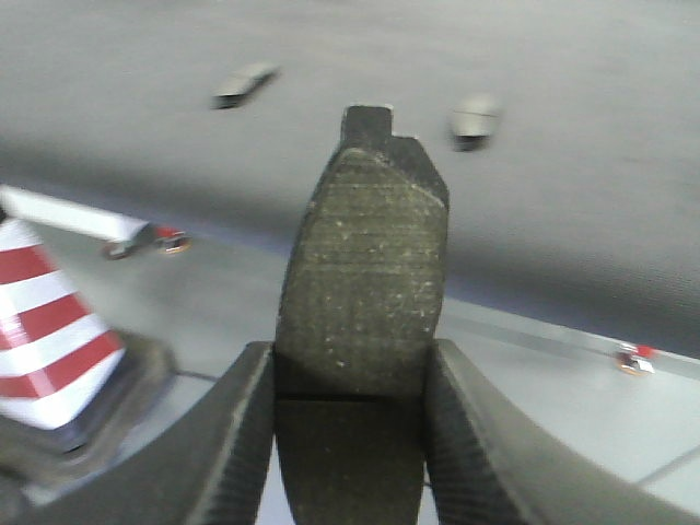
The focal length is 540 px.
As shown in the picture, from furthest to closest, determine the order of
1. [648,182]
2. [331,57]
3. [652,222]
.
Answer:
[331,57], [648,182], [652,222]

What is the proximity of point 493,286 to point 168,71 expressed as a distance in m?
0.492

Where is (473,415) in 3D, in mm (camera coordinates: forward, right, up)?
(84, 19, -26)

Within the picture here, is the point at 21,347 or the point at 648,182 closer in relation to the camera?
the point at 648,182

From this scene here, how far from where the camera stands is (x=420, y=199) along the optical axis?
111 millimetres

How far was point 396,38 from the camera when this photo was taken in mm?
758

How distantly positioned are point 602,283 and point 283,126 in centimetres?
35.2

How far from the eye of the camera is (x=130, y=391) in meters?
1.223

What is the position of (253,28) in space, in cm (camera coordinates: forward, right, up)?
(78.4, -13.8, 31.3)

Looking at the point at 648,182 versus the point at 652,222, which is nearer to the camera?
the point at 652,222

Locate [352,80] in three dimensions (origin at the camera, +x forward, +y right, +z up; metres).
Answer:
(0.665, 0.005, 0.203)

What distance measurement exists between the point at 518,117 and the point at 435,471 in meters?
0.556

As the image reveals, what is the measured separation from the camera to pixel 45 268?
99.7 centimetres

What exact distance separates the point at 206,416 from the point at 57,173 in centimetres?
55.3

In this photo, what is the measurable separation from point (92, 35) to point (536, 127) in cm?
61.5

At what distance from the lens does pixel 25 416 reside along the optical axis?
106.9 centimetres

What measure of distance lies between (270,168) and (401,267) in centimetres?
43.6

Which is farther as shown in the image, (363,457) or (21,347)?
(21,347)

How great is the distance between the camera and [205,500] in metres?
0.062

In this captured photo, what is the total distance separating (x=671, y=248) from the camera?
0.444m

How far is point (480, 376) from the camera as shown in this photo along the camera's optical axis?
102 millimetres

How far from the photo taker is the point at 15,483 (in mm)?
1059

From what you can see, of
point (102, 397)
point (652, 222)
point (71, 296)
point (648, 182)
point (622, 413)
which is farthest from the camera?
point (622, 413)
